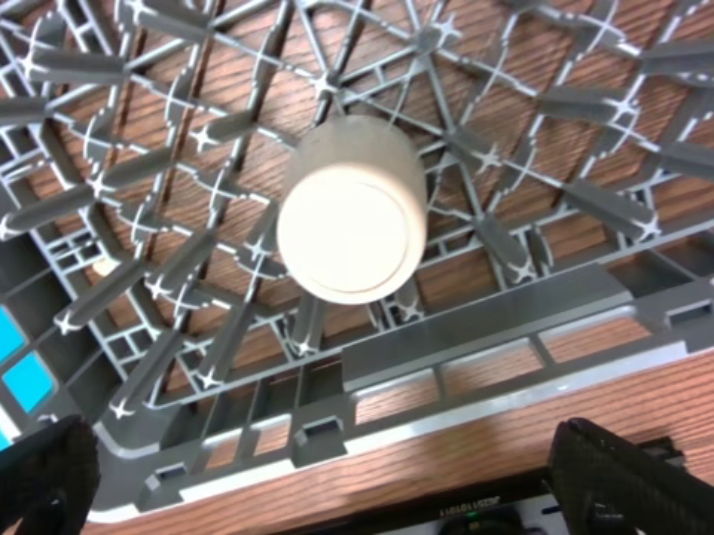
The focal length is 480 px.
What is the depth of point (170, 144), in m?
0.27
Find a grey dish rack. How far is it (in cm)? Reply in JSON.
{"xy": [653, 283], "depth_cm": 25.4}
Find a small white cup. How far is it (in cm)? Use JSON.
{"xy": [350, 229], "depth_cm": 17.8}
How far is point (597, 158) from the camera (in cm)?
25.5
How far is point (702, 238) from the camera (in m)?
0.27
